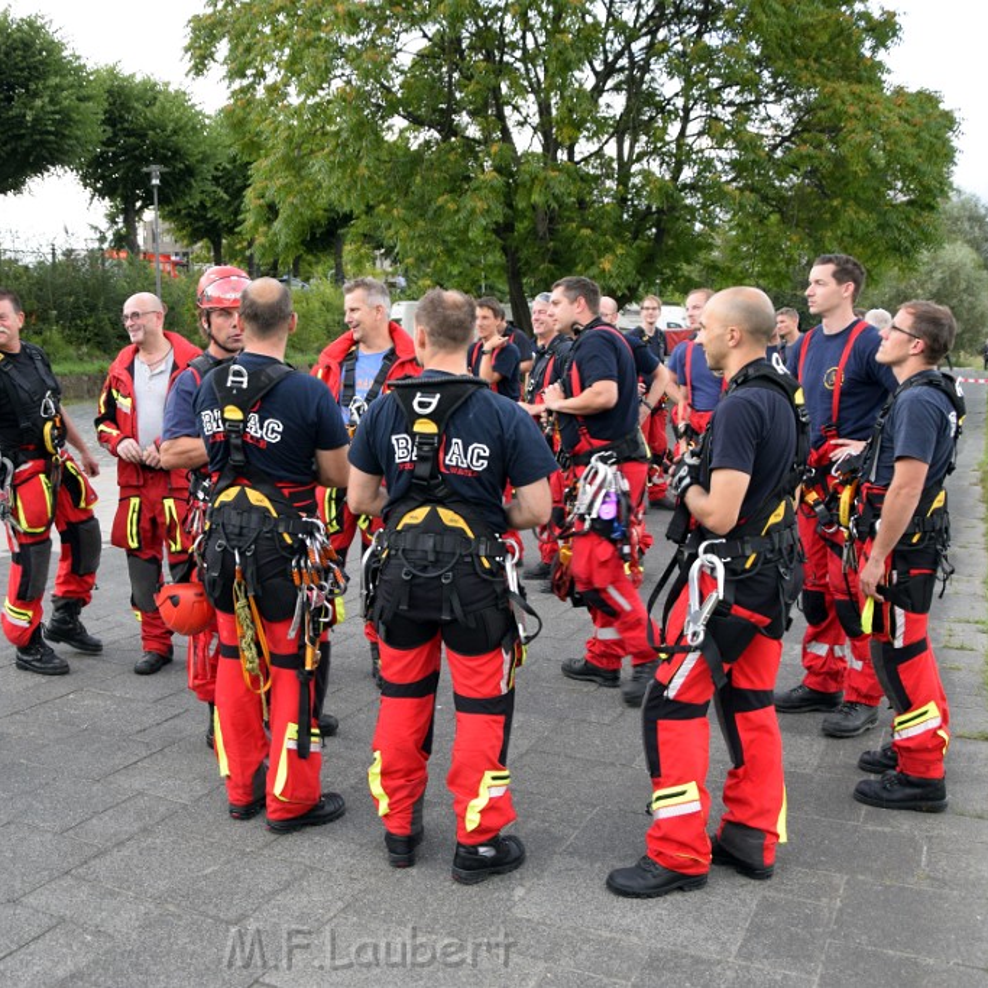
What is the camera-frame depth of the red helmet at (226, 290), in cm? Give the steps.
Edges: (198, 283), (249, 282)
Actual size across the view ≈ 23.6 cm
Apparent size = √((249 − 198)² + (283 − 282)²) = 51 px
Focal length ≈ 1120 px
Depth = focal length × actual size ÷ apparent size = 1120 × 23.6 ÷ 51 = 518.3 cm
